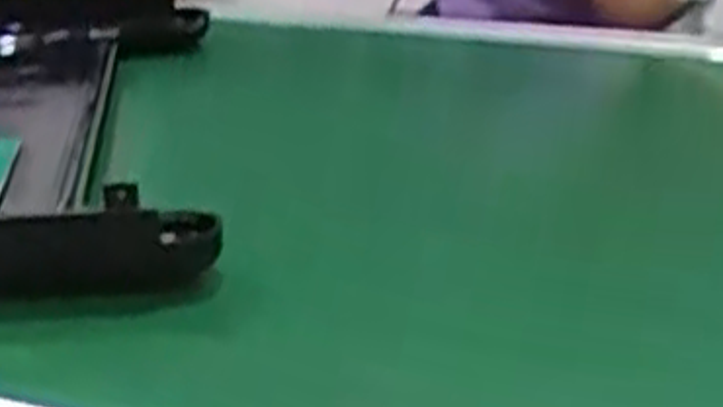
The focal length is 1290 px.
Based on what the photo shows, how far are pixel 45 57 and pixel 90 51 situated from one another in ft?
0.132

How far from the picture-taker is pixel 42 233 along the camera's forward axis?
525 mm

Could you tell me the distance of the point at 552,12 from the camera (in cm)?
105.9

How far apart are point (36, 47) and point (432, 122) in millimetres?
336

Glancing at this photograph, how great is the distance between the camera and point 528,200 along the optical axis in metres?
0.961

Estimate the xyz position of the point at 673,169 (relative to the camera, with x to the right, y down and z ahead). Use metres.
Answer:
(0.207, -0.023, 0.875)

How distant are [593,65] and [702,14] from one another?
0.129 m

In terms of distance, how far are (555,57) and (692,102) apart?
9.3 centimetres

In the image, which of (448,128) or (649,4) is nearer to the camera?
(448,128)

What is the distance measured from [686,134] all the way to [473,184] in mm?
155

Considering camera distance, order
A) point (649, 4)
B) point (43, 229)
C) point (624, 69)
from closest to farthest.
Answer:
point (43, 229) < point (624, 69) < point (649, 4)

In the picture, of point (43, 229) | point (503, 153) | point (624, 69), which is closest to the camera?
point (43, 229)

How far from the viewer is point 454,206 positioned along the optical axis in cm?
92.3

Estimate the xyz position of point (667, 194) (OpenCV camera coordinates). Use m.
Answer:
(0.209, -0.006, 0.899)

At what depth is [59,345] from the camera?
0.543 meters

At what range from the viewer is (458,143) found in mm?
855

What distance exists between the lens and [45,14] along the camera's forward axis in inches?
40.81

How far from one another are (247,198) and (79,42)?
179mm

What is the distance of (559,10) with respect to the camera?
3.431 ft

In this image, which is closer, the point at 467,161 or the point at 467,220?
the point at 467,161

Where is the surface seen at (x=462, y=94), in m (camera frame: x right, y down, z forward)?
(0.067, -0.072, 0.869)

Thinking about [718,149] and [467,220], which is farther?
[467,220]

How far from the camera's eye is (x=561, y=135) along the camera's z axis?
89.3 centimetres
